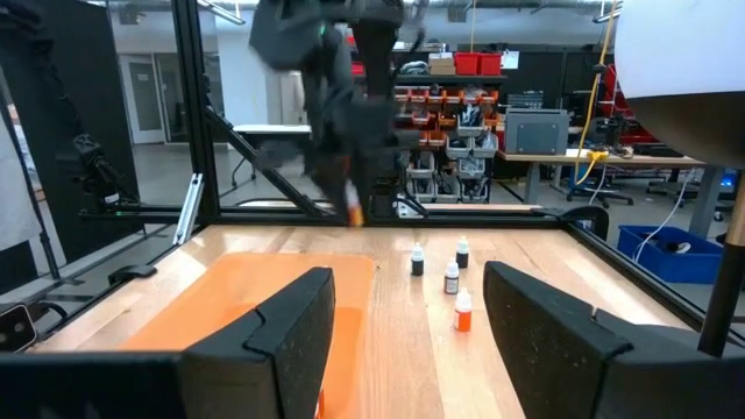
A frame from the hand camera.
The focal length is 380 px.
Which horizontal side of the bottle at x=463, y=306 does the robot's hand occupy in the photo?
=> left
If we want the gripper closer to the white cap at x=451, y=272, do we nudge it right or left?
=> right
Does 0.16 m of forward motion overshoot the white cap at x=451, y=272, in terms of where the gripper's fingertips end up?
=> No
